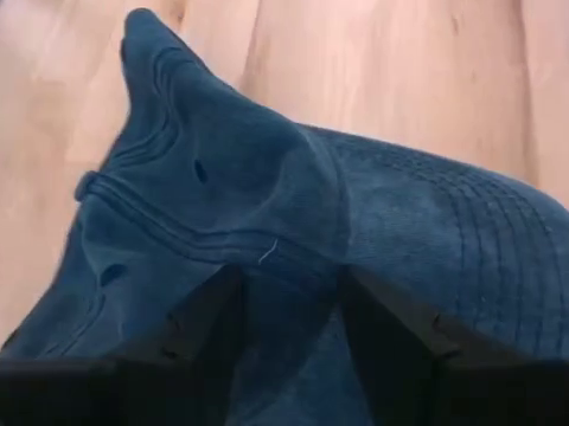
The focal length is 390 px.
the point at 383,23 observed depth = 0.205 m
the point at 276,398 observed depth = 0.111 m
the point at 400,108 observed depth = 0.185 m
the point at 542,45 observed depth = 0.188 m
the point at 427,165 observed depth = 0.131 m
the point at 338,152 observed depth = 0.132 m
